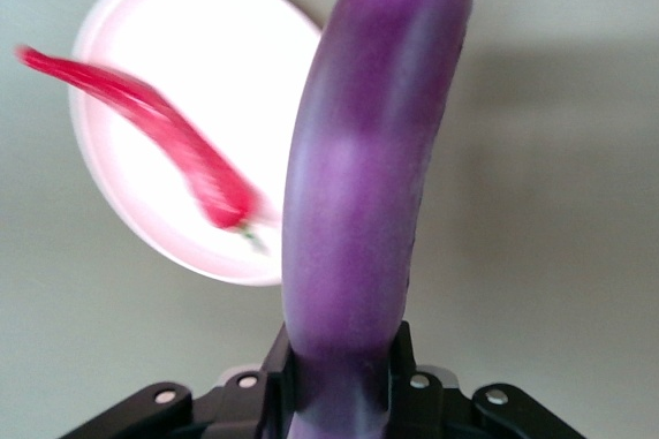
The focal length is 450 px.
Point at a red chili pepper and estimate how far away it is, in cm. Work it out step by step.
Position in the image: (226, 196)
Edge pixels: (70, 60), (253, 215)
Apparent size = √((253 - 70)² + (215 - 60)²) = 240 px
Physical size ≈ 15.9 cm
Distance = focal length × physical size / apparent size = 450 × 15.9 / 240 = 29.8 cm
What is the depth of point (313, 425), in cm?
13.3
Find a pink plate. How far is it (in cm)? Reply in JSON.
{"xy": [226, 48], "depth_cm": 27.3}
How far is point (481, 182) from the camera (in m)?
0.266
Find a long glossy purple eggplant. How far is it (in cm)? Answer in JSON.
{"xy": [372, 106], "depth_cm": 10.4}
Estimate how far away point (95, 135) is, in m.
0.304
